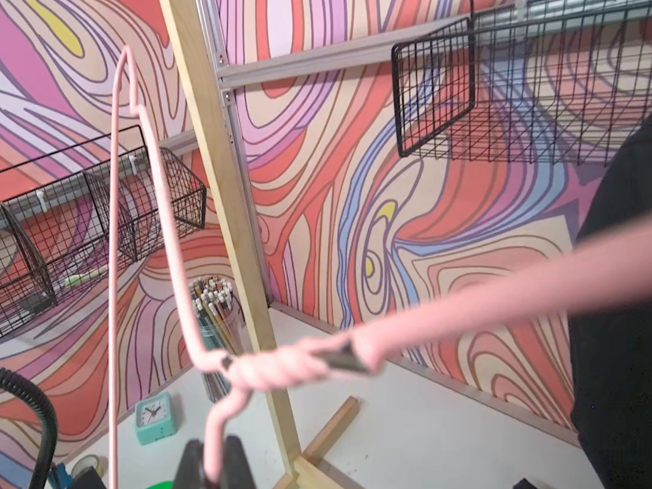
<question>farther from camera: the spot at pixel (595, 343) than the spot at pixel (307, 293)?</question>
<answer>no</answer>
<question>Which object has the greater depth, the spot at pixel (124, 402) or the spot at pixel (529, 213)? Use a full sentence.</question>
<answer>Of the spot at pixel (124, 402) and the spot at pixel (529, 213), the one with the larger depth is the spot at pixel (124, 402).</answer>
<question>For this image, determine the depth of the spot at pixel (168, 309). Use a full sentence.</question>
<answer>The picture puts the spot at pixel (168, 309) at a depth of 0.720m.</answer>
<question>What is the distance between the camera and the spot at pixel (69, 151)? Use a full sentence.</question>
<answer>From the look of it, the spot at pixel (69, 151) is 0.513m from the camera.</answer>
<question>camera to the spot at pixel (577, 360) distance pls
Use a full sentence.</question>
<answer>Seen from the camera, the spot at pixel (577, 360) lies at a depth of 0.329m.</answer>
